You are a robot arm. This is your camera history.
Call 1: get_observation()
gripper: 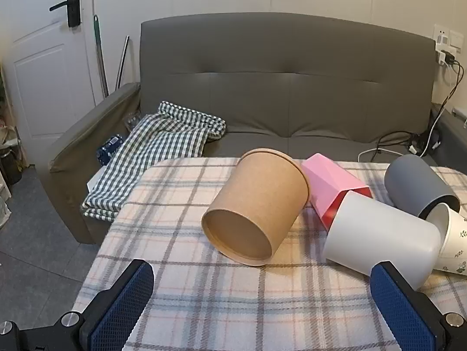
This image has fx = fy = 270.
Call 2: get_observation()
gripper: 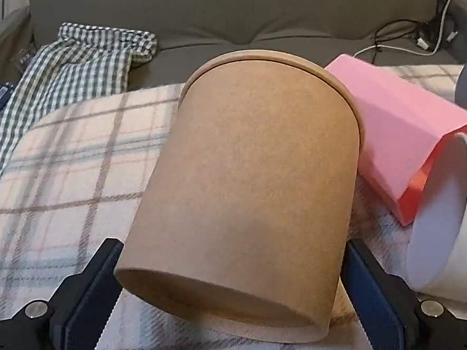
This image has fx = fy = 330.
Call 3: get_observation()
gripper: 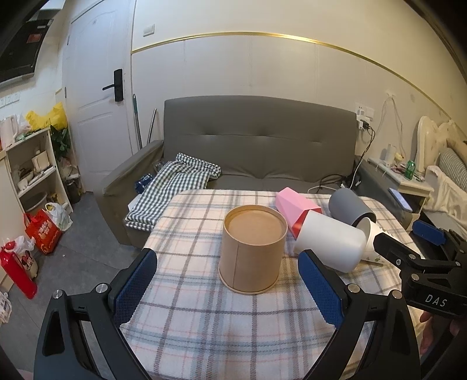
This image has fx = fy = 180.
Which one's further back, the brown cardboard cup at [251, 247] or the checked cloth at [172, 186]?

checked cloth

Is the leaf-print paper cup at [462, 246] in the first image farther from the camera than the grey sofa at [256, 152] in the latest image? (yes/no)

no

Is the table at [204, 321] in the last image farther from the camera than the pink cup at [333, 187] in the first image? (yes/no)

no

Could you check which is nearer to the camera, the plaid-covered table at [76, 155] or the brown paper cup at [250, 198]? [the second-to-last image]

brown paper cup

